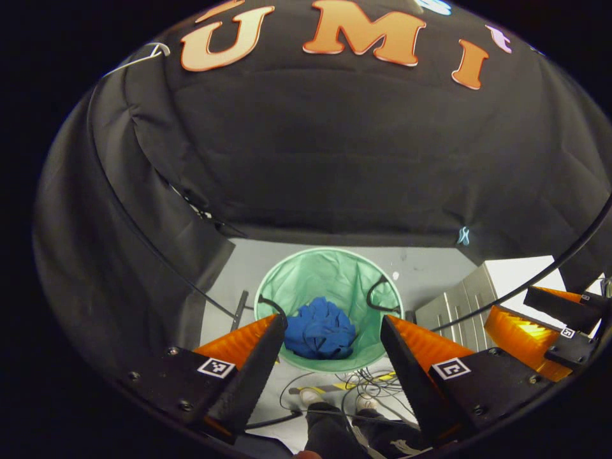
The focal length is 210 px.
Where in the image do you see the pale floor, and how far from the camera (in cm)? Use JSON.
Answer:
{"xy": [432, 271], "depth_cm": 107.9}

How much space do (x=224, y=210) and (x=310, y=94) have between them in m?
0.733

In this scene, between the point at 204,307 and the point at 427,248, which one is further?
the point at 427,248

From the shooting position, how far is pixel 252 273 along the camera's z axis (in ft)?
3.535

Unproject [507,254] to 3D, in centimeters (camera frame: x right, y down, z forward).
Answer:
(129.4, 18.7, 82.1)

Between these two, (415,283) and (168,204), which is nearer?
(168,204)

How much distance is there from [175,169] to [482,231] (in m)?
1.759

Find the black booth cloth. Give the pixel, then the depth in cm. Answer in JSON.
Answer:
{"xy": [342, 159], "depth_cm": 74.0}

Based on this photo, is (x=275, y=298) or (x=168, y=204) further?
(x=168, y=204)

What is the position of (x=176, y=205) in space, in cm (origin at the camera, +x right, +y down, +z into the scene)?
(-63.1, -12.9, 83.3)

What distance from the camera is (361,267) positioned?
1.990 feet

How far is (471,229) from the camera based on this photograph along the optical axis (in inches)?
40.81

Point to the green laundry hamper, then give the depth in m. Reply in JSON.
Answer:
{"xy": [336, 277], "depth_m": 0.690}

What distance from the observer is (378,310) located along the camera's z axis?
53.7cm

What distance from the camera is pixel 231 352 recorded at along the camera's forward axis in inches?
3.51

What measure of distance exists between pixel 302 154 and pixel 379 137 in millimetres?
299

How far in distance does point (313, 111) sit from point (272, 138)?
0.605 ft

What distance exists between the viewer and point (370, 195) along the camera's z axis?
0.908m

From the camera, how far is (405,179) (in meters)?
0.811

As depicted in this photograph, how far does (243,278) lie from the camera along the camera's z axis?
1.046m

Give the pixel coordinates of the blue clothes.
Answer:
(318, 331)
